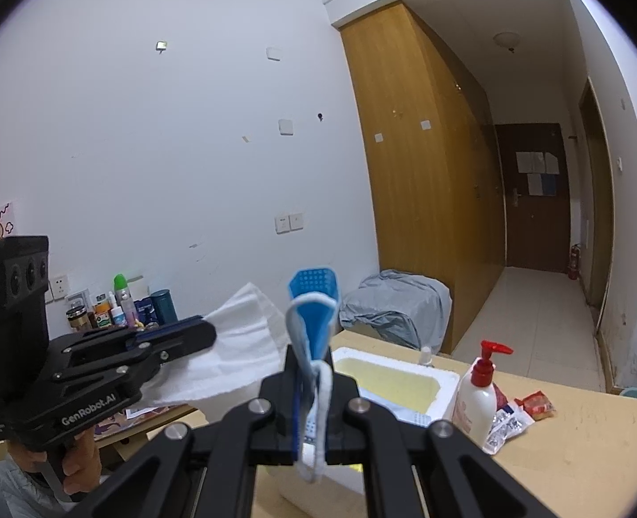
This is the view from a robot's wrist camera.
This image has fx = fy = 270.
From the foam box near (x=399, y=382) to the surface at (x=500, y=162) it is 4.02 meters.
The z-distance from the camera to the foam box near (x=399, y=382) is 0.29 meters.
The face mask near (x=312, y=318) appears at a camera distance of 0.09 meters.
